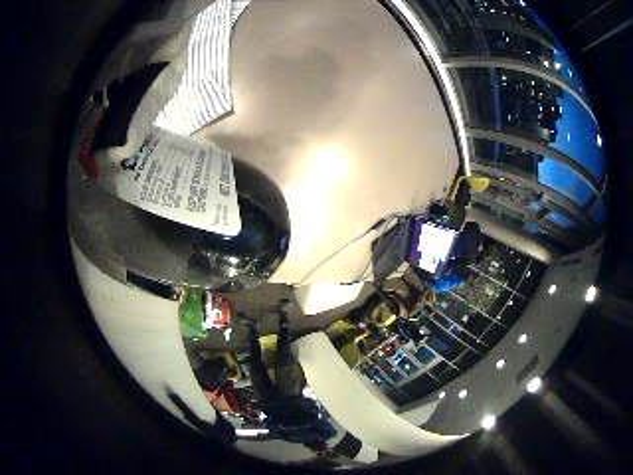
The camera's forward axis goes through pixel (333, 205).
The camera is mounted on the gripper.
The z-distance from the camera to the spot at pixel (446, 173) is 31.9 in.
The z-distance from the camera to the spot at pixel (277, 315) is 54.4 in.
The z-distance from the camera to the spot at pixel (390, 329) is 118.0 in.
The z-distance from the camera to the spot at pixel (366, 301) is 98.6 in.
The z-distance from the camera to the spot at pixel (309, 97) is 10.9 in.
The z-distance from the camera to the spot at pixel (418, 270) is 58.1 in.
